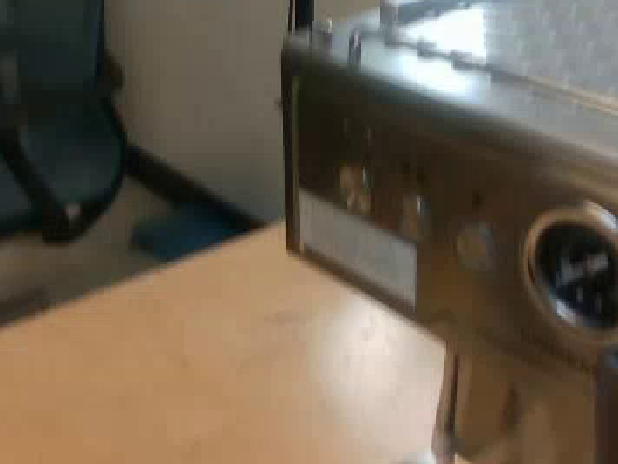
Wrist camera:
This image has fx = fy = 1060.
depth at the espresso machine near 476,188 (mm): 356
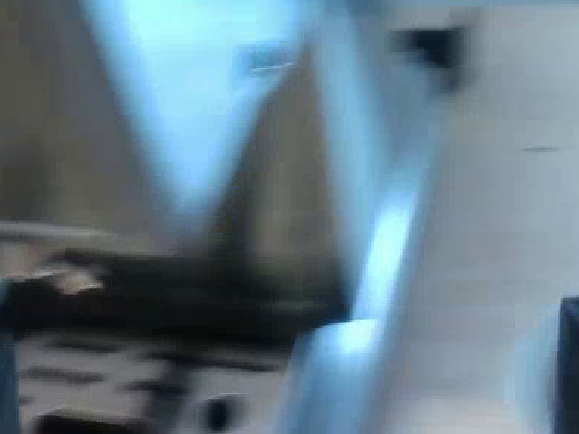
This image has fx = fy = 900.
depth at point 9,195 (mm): 224
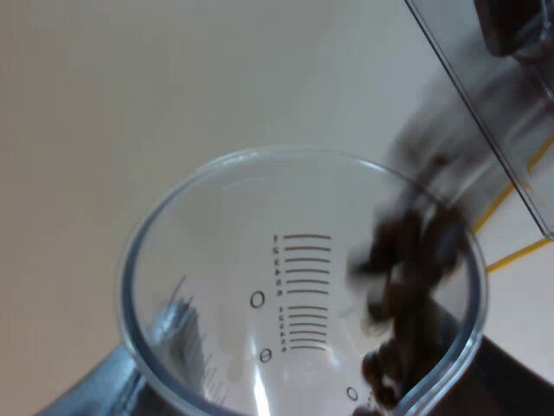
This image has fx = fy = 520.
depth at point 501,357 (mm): 86
